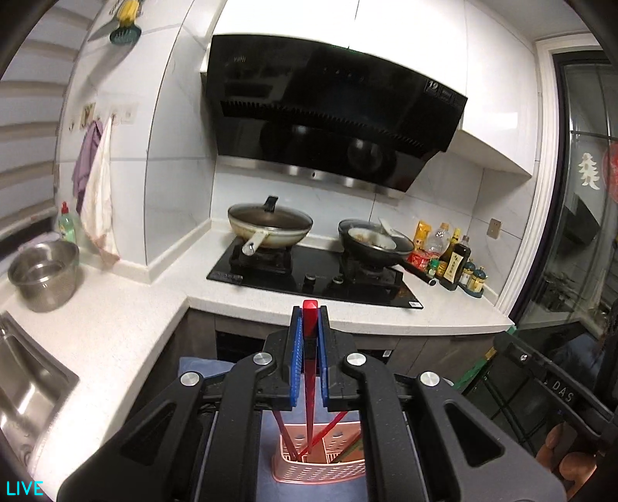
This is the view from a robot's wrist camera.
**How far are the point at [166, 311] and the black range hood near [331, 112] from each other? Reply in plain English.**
Roughly 76.7 cm in a straight line.

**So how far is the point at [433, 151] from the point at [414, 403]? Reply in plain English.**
It comes to 97.9 cm.

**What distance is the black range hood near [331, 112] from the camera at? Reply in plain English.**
Roughly 68.7 cm.

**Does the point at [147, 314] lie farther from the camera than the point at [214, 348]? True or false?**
false

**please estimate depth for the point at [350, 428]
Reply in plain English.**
Looks like 27.2 cm.

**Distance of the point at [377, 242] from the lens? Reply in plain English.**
About 99.6 cm from the camera.

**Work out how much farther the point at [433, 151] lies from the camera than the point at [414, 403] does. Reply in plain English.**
Just about 73.9 cm.

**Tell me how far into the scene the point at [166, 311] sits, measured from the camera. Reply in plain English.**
It's 50.9 cm away.

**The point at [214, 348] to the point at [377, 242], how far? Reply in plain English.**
That's roughly 76.3 cm.

